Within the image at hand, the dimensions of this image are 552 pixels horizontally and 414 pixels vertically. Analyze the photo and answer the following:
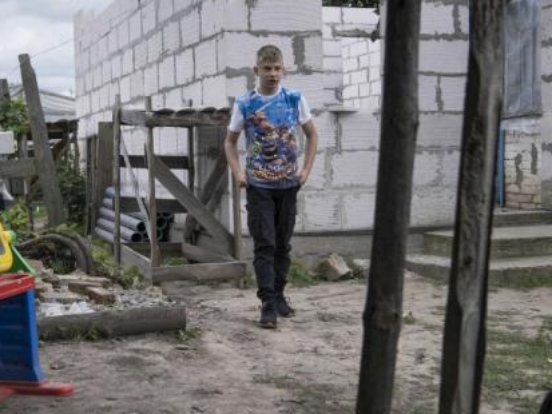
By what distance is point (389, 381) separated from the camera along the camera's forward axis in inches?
104

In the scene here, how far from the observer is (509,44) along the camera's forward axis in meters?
12.0

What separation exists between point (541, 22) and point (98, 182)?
5.67 m

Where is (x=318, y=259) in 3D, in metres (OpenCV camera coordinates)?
(0.44, 0.55, 9.08)

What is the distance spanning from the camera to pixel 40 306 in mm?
6407

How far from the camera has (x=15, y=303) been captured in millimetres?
4769

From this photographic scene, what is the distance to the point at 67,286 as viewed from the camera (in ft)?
23.2

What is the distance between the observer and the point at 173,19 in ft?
34.1

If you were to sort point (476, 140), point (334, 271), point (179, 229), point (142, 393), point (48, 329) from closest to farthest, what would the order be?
point (476, 140)
point (142, 393)
point (48, 329)
point (334, 271)
point (179, 229)

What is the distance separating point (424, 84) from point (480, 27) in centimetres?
751

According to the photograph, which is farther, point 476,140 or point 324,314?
point 324,314

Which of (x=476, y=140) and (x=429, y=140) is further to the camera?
(x=429, y=140)

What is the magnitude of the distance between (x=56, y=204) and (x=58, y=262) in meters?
2.30

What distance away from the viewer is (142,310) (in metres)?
6.36

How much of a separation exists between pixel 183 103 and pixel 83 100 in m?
6.32

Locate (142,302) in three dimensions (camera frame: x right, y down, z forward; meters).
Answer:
(-1.05, 0.75, 6.74)

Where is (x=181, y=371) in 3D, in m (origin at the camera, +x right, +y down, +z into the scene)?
(-0.60, 1.04, 5.41)

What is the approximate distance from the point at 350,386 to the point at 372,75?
416 inches

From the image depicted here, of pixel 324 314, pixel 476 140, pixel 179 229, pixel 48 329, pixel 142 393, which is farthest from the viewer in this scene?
pixel 179 229

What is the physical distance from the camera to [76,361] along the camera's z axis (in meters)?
5.63

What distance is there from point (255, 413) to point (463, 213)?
8.00ft

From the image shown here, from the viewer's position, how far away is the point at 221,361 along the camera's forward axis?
5.69m

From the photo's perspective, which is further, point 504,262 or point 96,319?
point 504,262
